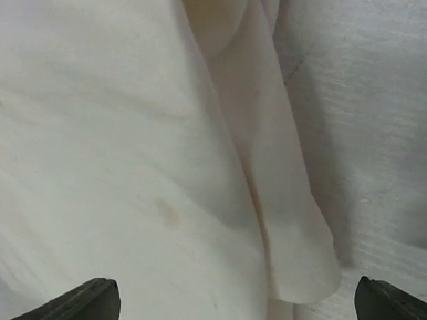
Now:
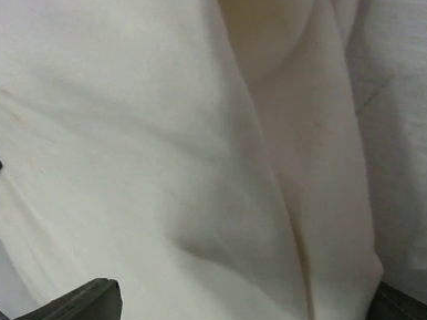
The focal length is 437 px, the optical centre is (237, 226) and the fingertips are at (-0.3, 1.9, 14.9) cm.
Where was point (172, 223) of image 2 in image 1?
[144, 186]
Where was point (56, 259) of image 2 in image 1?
[32, 243]
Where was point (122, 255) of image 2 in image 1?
[98, 226]
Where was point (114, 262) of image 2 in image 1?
[90, 235]
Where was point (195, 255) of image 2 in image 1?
[163, 211]
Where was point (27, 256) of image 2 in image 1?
out of view
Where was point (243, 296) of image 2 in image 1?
[207, 239]
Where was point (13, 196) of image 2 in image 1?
out of view
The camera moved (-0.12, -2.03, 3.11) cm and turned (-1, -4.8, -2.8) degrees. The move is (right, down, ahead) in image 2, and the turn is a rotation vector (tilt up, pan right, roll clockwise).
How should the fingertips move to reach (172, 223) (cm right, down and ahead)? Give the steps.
Same point in image 1: (144, 186)
Lens distortion: small
With the camera's turn undone = (144, 186) rotated by (1, 4.8, 2.8) degrees = (184, 175)
Shift in y = 175 - 223 = -48 px
Pixels from centre = 175 - 226 = -51 px
Depth = (focal length × move down - pixels from centre × move ahead) / shift = (437 × (-2.03) - (-51) × 3.11) / (-48) = (-887.11 - (-158.61)) / (-48) = -728.5 / (-48) = 15.2 cm
Right of the camera = (x - centre x) × depth / focal length = (172 - 237) × 15.2 / 437 = -2.3 cm
Down from the camera = (y - centre y) × depth / focal length = (223 - 226) × 15.2 / 437 = -0.1 cm
Offset = (right, down, depth) - fingertips = (-2.3, -0.1, 15.2) - (-0.3, 1.9, 14.9) = (-2.0, -2.0, 0.3) cm
Is that point where the fingertips would close? no
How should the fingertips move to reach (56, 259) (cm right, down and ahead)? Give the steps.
Same point in image 1: (32, 243)
Lens distortion: small
With the camera's turn undone = (32, 243) rotated by (1, 4.8, 2.8) degrees = (75, 226)
Shift in y = 226 - 259 = -33 px
Pixels from centre = 226 - 226 = 0 px
Depth = (focal length × move down - pixels from centre × move ahead) / shift = (437 × (-2.03) - 0 × 3.11) / (-33) = (-887.11 - 0) / (-33) = -887.11 / (-33) = 26.9 cm
Right of the camera = (x - centre x) × depth / focal length = (56 - 237) × 26.9 / 437 = -11.1 cm
Down from the camera = (y - centre y) × depth / focal length = (259 - 226) × 26.9 / 437 = 2.0 cm
Offset = (right, down, depth) - fingertips = (-11.1, 2.0, 26.9) - (-0.3, 1.9, 14.9) = (-10.8, 0.1, 12.0) cm
Is that point where the fingertips would close? no
